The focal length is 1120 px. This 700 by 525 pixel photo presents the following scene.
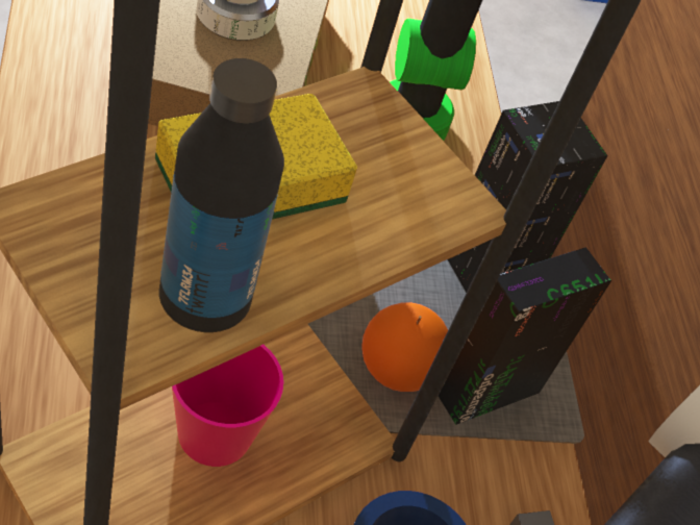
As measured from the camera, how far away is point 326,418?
97.3 centimetres

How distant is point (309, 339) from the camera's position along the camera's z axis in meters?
1.021

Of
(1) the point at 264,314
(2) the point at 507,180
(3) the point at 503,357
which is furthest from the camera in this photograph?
(2) the point at 507,180

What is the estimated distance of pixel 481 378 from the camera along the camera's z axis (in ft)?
3.115

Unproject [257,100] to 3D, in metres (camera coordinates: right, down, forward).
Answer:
(-0.042, -0.074, 0.511)

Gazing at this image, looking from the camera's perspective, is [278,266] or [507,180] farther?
[507,180]

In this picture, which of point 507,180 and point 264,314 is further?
point 507,180

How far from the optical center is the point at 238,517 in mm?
898

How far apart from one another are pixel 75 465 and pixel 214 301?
0.354 m

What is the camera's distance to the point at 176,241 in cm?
58.2

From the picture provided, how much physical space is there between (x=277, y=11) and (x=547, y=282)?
0.492 m

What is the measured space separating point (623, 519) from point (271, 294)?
270 mm

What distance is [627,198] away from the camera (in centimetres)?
168.2

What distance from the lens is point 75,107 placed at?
3.794ft

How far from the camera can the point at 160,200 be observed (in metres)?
0.682

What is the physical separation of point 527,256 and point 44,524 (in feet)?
1.637

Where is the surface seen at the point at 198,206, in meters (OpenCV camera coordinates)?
(-0.075, -0.027, 0.551)
